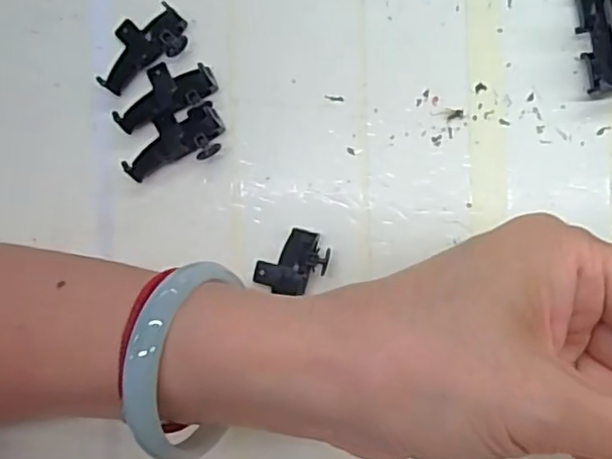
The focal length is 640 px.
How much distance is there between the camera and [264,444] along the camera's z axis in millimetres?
244

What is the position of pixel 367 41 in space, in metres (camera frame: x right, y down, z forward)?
(0.024, -0.073, 0.246)

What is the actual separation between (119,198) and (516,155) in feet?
0.518

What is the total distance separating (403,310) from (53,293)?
106 mm

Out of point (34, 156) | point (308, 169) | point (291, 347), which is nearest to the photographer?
point (291, 347)

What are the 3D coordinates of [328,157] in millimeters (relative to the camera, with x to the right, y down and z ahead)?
(9, -28, 248)

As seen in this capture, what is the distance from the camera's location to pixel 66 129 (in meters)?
0.273

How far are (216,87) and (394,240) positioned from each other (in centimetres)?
9.3

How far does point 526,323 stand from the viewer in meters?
0.157

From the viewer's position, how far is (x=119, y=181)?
266 millimetres

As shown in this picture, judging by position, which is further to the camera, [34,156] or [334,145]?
[34,156]

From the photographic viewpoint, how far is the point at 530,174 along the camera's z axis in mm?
231

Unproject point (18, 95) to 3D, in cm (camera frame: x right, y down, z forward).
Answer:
(-12.1, -5.7, 27.9)

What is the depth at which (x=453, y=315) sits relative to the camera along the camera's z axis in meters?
0.158

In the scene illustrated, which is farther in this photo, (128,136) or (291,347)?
(128,136)

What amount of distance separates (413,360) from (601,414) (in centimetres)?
4.6

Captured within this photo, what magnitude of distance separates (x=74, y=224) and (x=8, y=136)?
0.049 m

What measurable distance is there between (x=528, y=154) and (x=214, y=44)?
0.131 m

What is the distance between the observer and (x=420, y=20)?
9.51 inches

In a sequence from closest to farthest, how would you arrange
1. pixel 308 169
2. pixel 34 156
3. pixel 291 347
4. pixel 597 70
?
pixel 291 347 → pixel 597 70 → pixel 308 169 → pixel 34 156

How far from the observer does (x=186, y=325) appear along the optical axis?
18.2 cm

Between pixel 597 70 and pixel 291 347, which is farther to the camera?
pixel 597 70

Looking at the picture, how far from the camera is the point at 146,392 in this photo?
0.177 m
